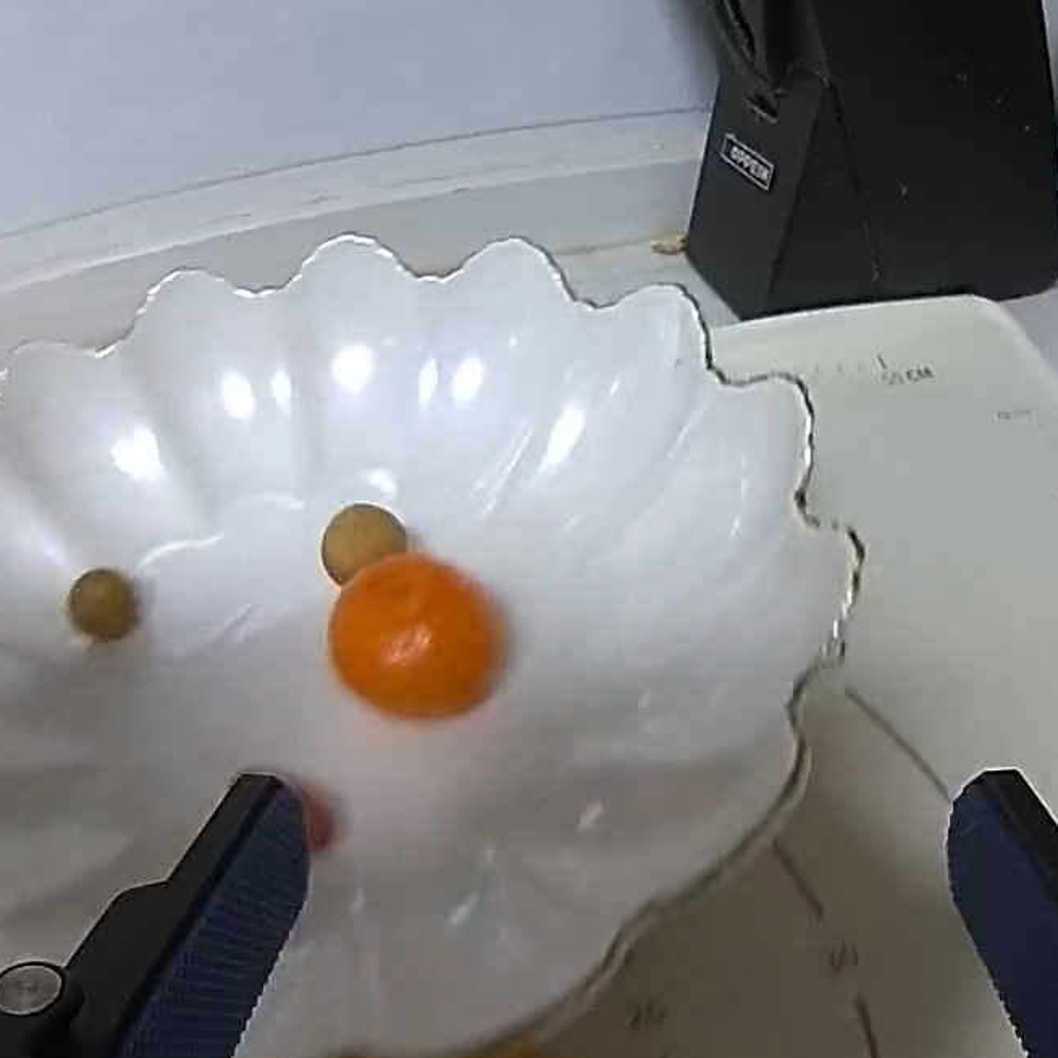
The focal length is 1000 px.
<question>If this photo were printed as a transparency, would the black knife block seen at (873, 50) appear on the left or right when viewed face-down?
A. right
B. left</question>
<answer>B.</answer>
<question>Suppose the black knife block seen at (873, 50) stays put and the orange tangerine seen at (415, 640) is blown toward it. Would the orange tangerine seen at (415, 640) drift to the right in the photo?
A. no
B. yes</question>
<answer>B.</answer>
